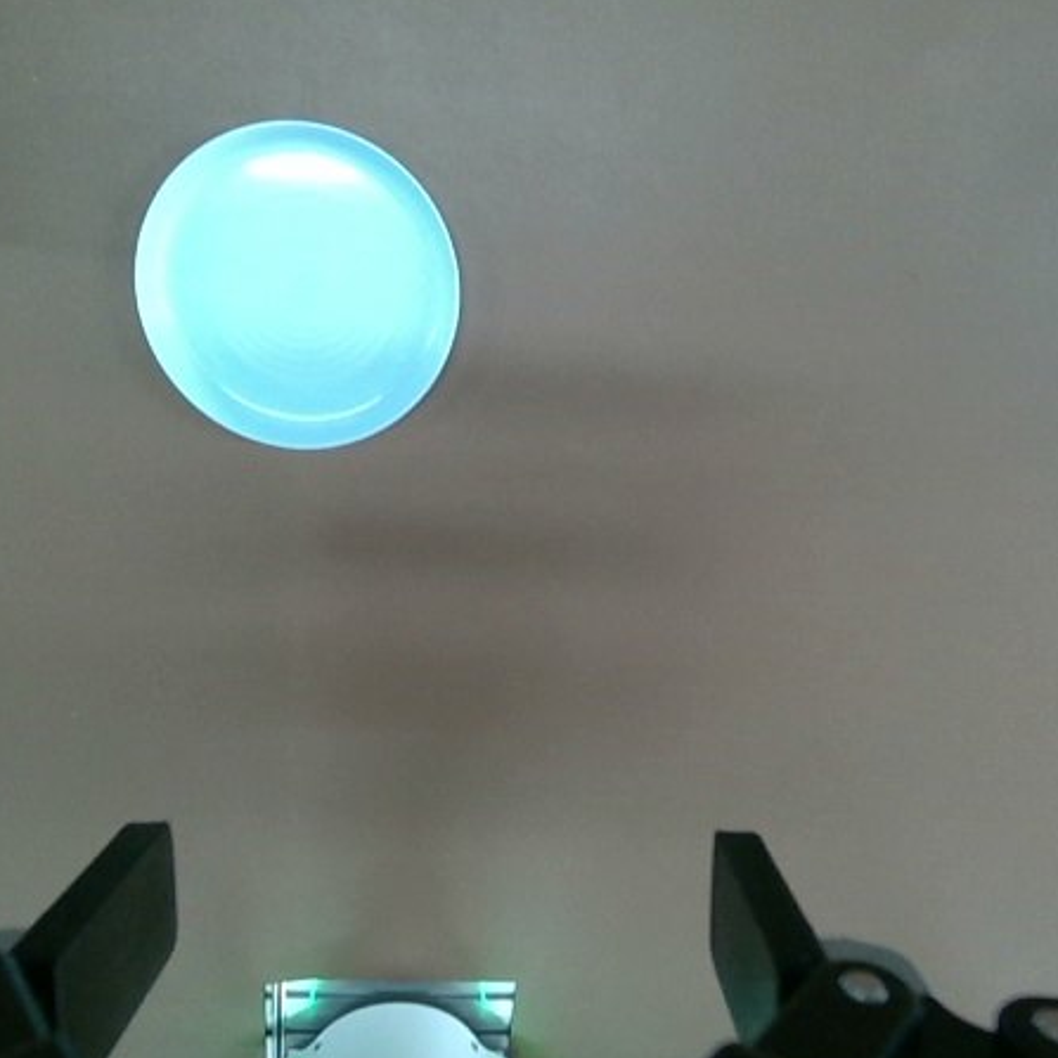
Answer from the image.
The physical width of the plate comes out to 19cm.
